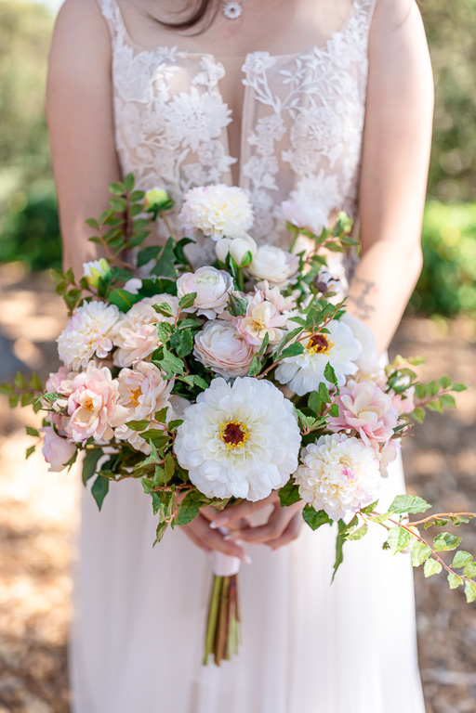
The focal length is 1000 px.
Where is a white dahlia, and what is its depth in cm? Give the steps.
Pixel: (239, 439)
Endpoints: (190, 478), (289, 401)
Span in pixels = √((289 - 190)² + (478 - 401)²) = 125 px
Physical span ≈ 13.0 cm
Depth = focal length × physical span / span in pixels = 1000 × 13.0 / 125 = 104.0 cm
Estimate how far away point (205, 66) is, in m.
1.34
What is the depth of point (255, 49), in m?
1.35
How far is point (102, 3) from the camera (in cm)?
134.4
